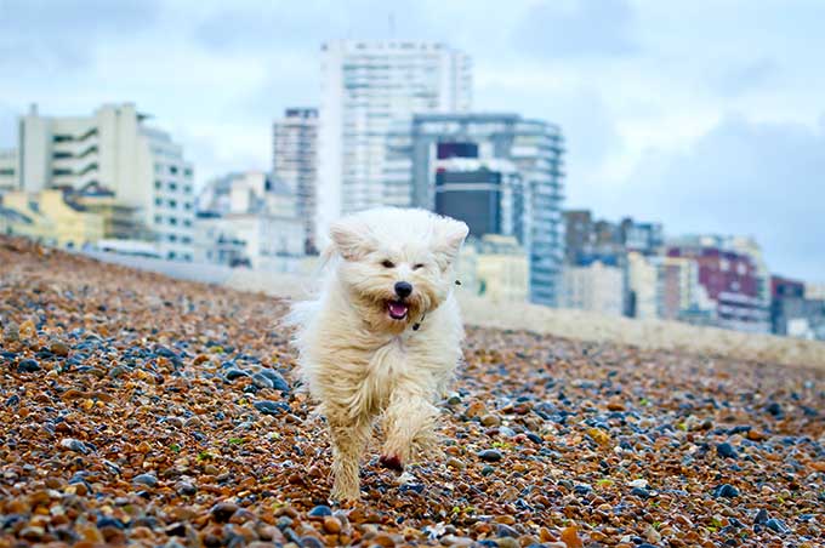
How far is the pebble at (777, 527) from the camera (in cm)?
809.4
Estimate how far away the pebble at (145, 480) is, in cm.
635.2
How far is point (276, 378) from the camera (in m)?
9.883
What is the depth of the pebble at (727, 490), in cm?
889.1
